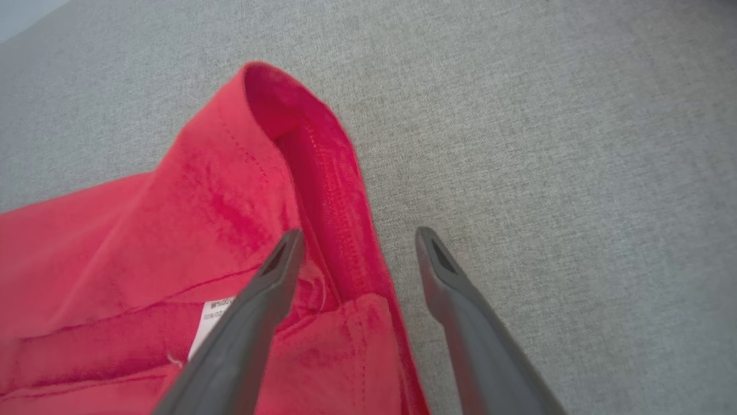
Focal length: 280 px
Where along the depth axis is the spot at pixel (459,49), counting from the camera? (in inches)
about 5.2 in
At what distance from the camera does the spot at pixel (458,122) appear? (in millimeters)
about 125 mm
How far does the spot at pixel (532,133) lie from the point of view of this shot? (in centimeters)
about 11.8 cm
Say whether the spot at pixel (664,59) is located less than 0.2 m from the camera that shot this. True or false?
true
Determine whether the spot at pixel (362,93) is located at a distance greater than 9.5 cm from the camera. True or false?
true
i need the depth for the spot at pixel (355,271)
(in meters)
about 0.123 m
